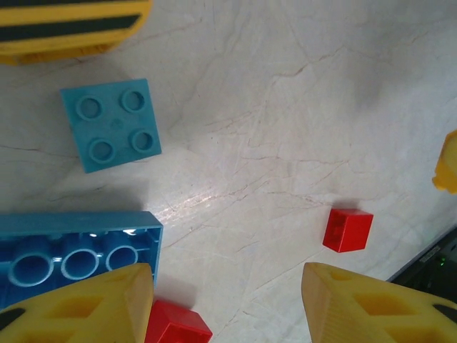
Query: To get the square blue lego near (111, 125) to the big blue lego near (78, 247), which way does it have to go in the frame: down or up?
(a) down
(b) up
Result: a
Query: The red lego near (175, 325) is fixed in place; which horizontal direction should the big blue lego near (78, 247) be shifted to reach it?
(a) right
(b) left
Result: a
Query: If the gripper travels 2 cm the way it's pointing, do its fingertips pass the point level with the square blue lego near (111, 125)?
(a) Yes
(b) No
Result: b
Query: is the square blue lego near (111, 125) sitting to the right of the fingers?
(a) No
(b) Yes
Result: a
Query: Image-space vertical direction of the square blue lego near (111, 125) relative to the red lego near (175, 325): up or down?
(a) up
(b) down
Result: a
